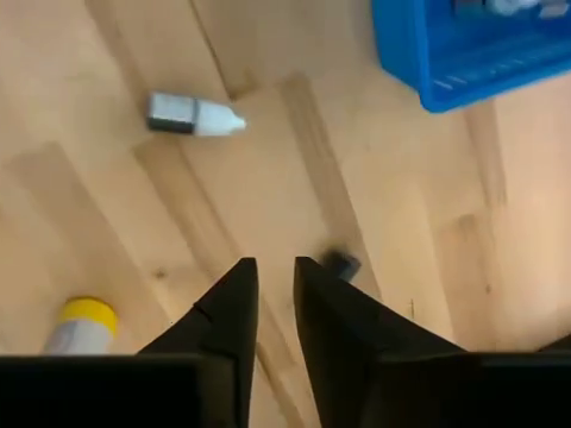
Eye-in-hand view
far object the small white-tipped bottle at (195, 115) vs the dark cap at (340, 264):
The dark cap
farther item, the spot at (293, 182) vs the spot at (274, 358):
The spot at (274, 358)
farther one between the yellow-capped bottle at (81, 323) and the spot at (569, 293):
The spot at (569, 293)
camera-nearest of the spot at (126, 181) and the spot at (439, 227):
The spot at (126, 181)
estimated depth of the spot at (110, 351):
23.2 cm
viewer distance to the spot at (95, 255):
20.8 cm
